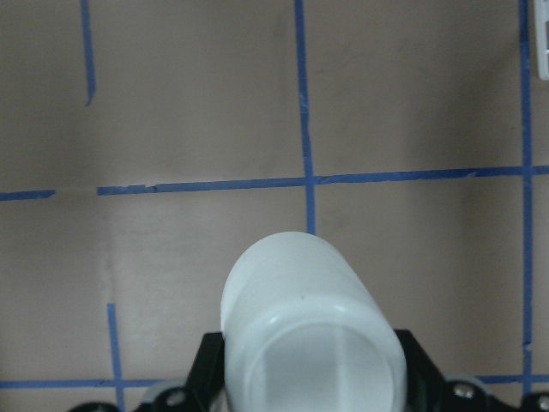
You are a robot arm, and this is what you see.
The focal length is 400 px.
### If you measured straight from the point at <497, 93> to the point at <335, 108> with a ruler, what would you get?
about 173 millimeters

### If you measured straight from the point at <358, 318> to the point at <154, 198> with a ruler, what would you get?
about 381 millimeters

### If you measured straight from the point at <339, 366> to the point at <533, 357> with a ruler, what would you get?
about 439 millimeters

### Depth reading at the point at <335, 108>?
about 442 millimeters

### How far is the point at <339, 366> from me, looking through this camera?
about 130 millimeters

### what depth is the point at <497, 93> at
about 428 millimeters

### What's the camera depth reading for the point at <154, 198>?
about 467 millimeters

